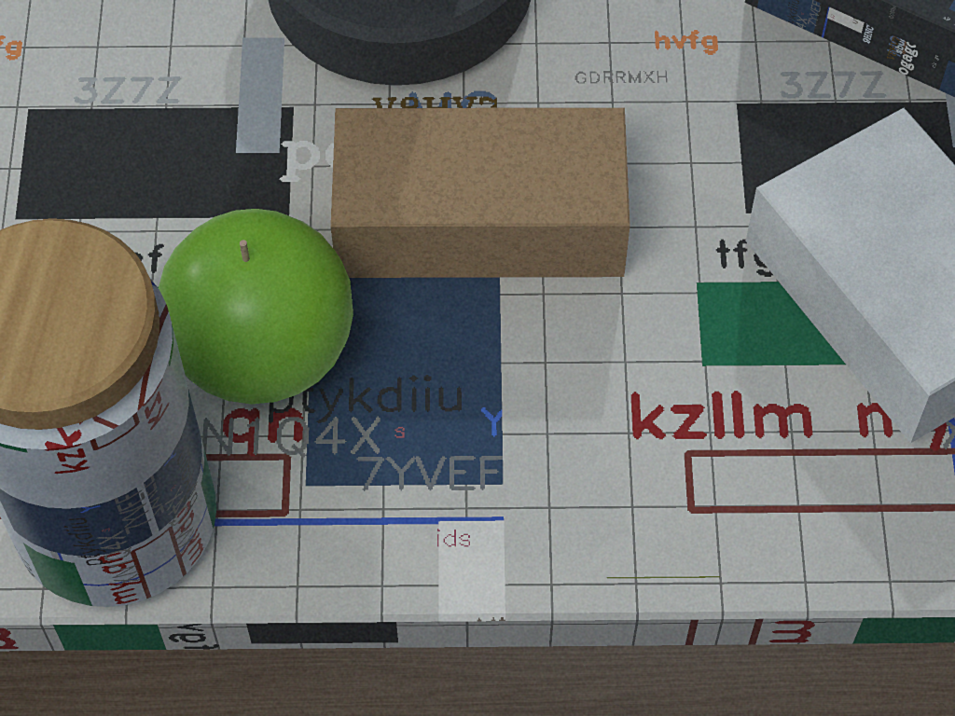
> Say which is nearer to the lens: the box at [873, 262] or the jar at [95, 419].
the jar
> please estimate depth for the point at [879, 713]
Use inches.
~58.6 inches
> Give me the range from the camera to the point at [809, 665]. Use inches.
~59.3 inches
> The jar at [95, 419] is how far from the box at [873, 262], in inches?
~11.6 inches
